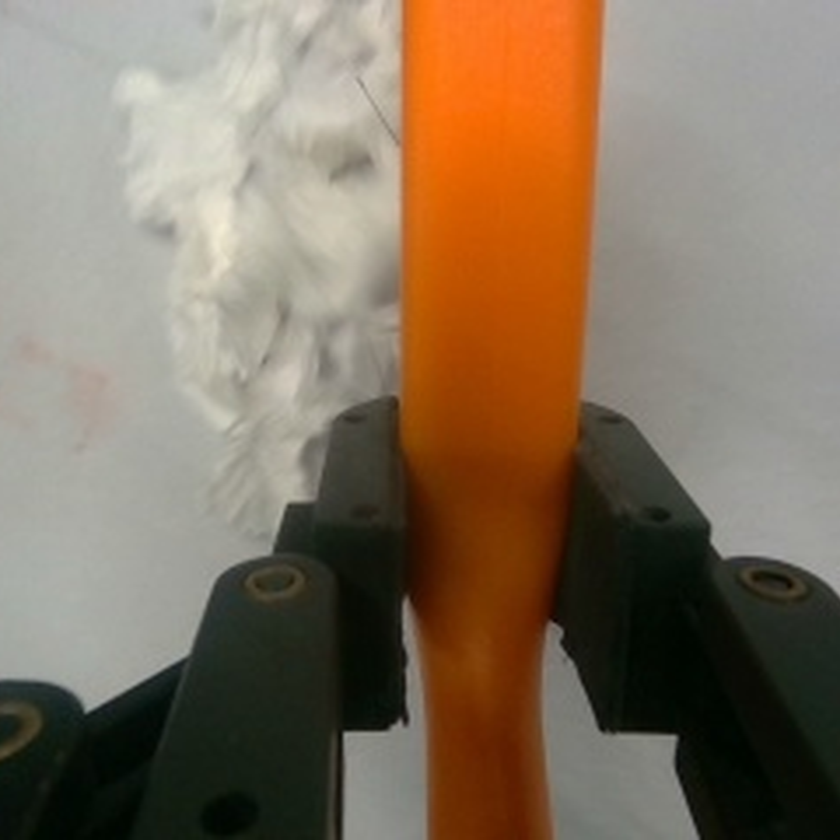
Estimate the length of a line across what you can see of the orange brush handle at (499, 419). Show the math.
True span ≈ 2.0 cm
Edges: (404, 417), (575, 421)
Apparent span = sqrt((575 - 404)^2 + (421 - 417)^2) = 171 px
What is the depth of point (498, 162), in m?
0.081
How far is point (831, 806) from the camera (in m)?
0.048
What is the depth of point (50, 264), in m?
0.246
